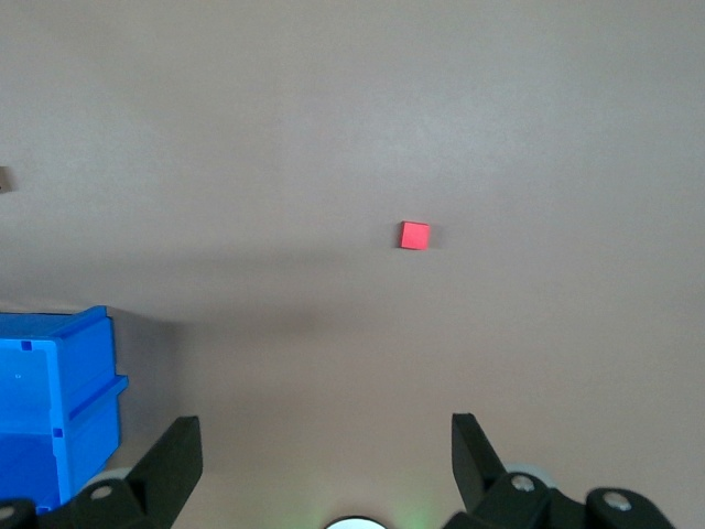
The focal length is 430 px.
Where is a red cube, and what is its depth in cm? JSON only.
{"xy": [414, 231], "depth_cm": 60.2}
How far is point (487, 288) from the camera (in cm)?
64.2
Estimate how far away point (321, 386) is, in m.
0.680
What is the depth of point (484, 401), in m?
0.675
